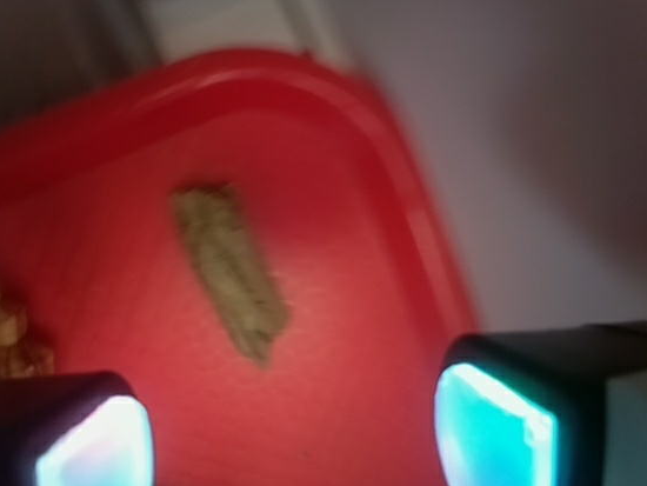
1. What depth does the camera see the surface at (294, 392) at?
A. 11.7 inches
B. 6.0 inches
B.
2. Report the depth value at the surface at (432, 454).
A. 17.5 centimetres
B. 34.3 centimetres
A.
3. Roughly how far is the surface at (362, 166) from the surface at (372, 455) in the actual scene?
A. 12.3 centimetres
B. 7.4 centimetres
A.
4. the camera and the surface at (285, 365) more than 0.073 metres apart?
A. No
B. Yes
B.
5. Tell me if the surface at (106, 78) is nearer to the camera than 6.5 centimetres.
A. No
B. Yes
A.
